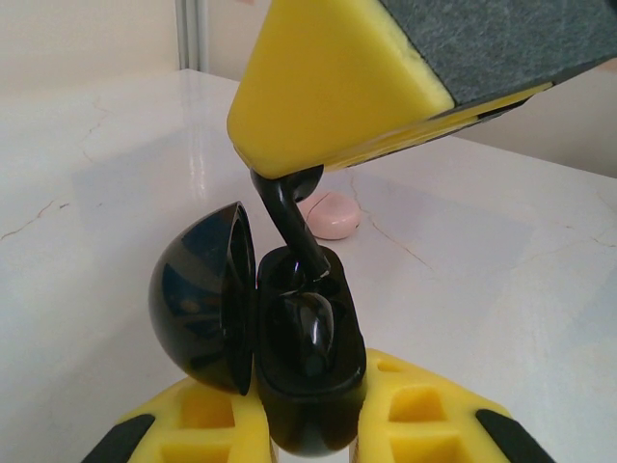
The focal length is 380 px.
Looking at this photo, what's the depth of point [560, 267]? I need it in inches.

Somewhere near 11.6 inches.

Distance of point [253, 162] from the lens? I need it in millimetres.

Point [253, 162] sits about 77 millimetres away.

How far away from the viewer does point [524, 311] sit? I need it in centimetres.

I'd say 24.7 centimetres.

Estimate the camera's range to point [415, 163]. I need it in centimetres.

43.1 centimetres from the camera.

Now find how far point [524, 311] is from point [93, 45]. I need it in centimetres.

Approximately 62.6 centimetres.

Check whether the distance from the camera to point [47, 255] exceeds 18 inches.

Nope.

